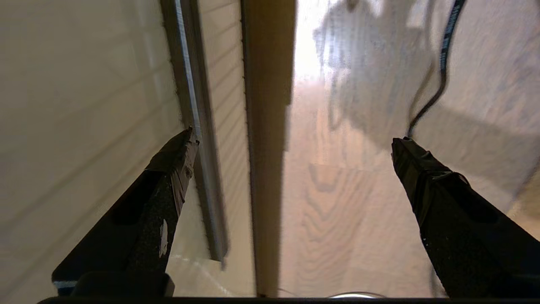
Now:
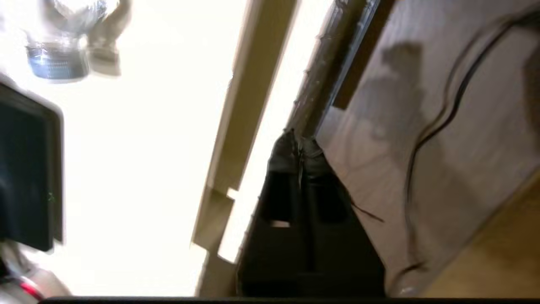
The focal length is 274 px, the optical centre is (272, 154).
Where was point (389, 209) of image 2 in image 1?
[400, 200]
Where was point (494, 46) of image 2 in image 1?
out of view
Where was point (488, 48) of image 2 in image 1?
out of view
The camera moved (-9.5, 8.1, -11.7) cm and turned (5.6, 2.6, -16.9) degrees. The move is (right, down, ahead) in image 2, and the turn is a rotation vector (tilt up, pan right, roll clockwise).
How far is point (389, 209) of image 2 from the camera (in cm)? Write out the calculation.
Match in image 1: (400, 200)
Lens distortion: small
With the camera's turn undone = (400, 200) rotated by (-5.6, -2.6, 16.9) degrees = (366, 261)
Shift in y = 261 - 209 = 52 px
Pixels from centre = 261 - 154 = 107 px
Depth = (focal length * move down - pixels from centre * move ahead) / shift = (274 * 8.1 - 107 * (-11.7)) / 52 = (2219.4 - (-1251.9)) / 52 = 3471.3 / 52 = 66.8 cm
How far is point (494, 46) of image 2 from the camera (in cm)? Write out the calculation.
Match in image 1: out of view, so can't triangulate
Estimated depth ≈ 45.1 cm
